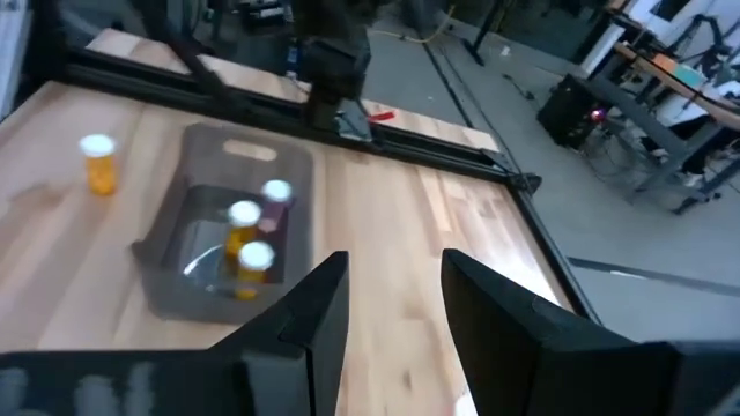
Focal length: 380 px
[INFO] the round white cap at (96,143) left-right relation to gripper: left
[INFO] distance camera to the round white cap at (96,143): 35.9 centimetres
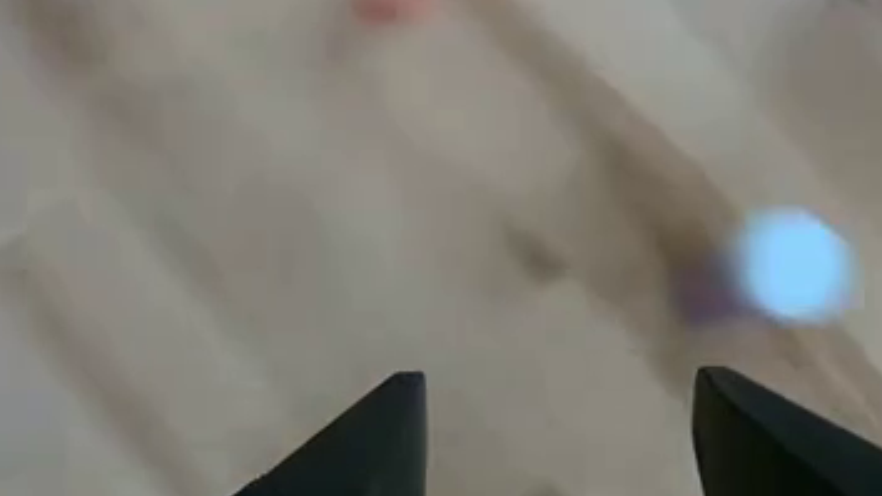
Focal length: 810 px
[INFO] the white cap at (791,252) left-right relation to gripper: right
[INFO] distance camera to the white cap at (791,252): 19.4 centimetres
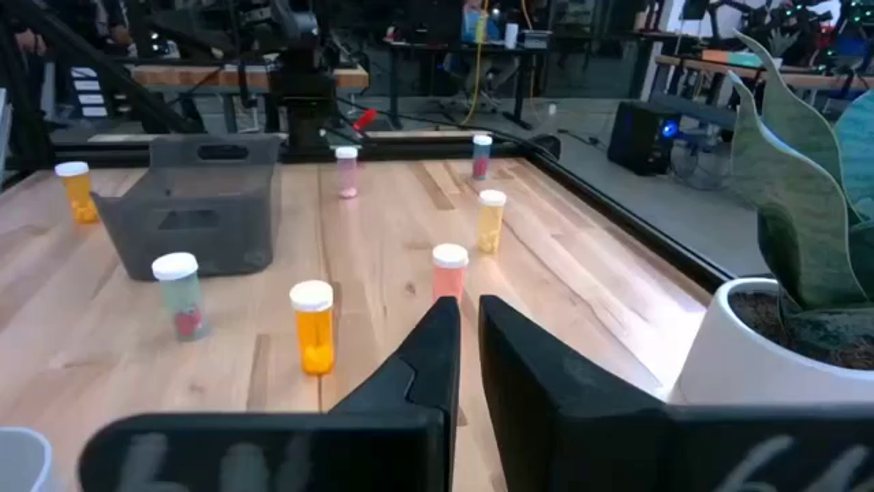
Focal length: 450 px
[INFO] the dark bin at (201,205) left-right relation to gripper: left
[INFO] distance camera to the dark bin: 36.0 centimetres
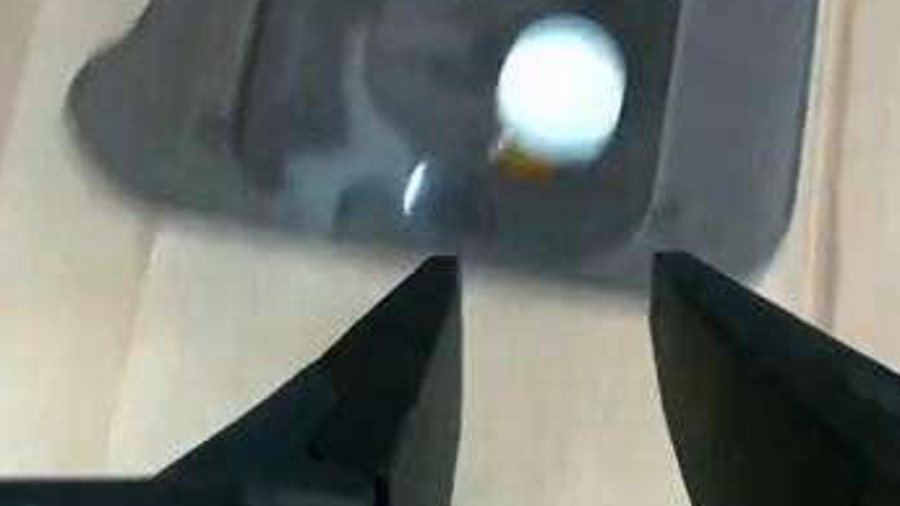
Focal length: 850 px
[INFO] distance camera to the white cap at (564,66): 17.9 centimetres
